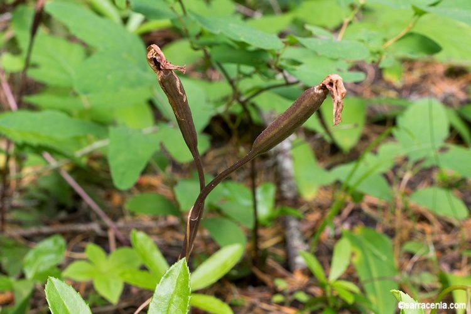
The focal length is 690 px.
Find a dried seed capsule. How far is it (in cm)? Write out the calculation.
Location: (176, 101)
Endpoints: (154, 44), (203, 186)
Size in pixels = √((203 − 154)² + (186 − 44)²) = 150 px
Physical size ≈ 4.2 cm
Distance = focal length × physical size / size in pixels = 690 × 4.2 / 150 = 19.3 cm
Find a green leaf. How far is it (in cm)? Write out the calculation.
Location: (238, 31)
Endpoints: (190, 15), (283, 45)
Size in pixels = √((283 − 190)² + (45 − 15)²) = 98 px
Physical size ≈ 3.6 cm
Distance = focal length × physical size / size in pixels = 690 × 3.6 / 98 = 25.3 cm
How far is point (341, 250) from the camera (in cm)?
31.8
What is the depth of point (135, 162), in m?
0.291
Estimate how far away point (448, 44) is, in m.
0.340
